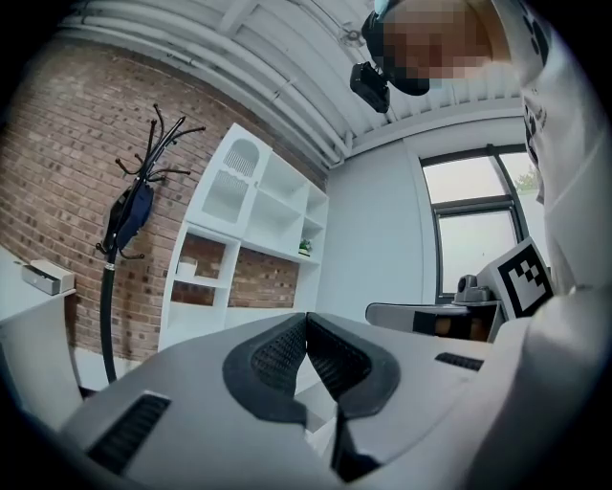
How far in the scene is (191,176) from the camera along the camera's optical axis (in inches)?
31.05

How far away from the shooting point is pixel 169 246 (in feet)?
2.262

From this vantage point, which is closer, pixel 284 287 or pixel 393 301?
pixel 393 301

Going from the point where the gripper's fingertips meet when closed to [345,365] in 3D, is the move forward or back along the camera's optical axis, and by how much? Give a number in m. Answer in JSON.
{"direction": "back", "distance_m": 0.051}

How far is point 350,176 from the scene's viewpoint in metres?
1.692

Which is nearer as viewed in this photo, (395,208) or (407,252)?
(407,252)

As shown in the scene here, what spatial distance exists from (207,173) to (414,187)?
162.5 centimetres

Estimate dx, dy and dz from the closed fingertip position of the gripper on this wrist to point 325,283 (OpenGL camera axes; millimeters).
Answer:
(205, -389, -1375)

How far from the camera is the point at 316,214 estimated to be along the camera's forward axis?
4.576 ft

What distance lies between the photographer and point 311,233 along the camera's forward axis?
134.2 cm

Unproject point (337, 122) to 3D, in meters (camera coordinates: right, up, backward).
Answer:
(0.404, 1.512, -1.525)

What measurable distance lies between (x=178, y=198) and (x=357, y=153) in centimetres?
194.0

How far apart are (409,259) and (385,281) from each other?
269 mm

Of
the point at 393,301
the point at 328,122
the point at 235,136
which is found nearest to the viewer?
the point at 235,136

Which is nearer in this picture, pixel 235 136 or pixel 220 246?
pixel 235 136

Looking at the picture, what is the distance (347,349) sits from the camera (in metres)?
0.059

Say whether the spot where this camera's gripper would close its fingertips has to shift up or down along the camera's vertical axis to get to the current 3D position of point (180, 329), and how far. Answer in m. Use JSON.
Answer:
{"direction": "down", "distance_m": 0.353}

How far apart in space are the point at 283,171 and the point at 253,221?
0.460 metres

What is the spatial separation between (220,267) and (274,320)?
1.001 m

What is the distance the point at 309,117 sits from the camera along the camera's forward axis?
1336 millimetres

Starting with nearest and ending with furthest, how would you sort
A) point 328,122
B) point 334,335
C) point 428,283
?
point 334,335, point 428,283, point 328,122

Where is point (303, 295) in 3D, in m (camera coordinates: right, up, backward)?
(-0.015, -0.476, -1.245)

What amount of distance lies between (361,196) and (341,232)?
17.93 inches

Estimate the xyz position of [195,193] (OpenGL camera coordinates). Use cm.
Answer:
(-50.4, 22.1, -55.8)

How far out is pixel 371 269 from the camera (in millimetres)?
1224

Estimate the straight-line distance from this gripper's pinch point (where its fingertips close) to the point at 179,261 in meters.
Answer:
0.783

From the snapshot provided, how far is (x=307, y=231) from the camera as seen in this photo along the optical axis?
1364 mm
